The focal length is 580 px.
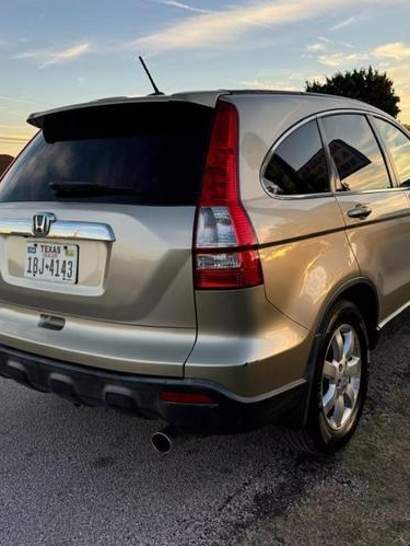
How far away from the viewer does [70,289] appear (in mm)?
2561

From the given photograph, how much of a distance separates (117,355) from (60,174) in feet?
3.09

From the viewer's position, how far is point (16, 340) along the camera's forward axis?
9.09ft

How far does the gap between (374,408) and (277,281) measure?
1.61 m

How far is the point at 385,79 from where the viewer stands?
142ft

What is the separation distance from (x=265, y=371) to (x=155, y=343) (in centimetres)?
45

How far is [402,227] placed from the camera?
12.3 ft

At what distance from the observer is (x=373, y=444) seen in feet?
10.2

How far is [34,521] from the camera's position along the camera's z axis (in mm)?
2541

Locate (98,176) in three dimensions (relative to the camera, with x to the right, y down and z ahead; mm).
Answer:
(-472, -429, 2587)

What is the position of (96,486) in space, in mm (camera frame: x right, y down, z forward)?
(-523, 1030, 2810)

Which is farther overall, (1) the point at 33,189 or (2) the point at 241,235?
(1) the point at 33,189

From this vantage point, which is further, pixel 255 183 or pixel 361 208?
pixel 361 208

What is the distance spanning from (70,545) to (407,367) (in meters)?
2.78

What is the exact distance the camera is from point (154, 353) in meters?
2.32

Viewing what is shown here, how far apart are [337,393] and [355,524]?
69cm

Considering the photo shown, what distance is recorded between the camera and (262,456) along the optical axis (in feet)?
9.96

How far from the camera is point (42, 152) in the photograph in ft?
9.76

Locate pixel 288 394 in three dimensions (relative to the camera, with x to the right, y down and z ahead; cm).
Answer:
(35, 51, 246)

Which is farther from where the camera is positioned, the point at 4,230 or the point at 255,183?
the point at 4,230

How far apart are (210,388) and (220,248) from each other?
54cm
